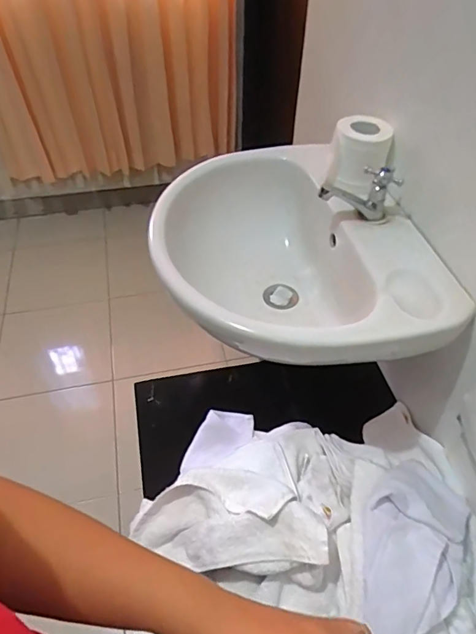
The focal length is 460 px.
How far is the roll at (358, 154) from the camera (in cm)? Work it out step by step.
Edges: (370, 116), (350, 193)
True span ≈ 13.3 cm
Span in the image = √((370 - 350)² + (193 - 116)²) = 80 px
Distance from the camera = focal length · true span / span in the image = 460 · 13.3 / 80 = 76.5 cm
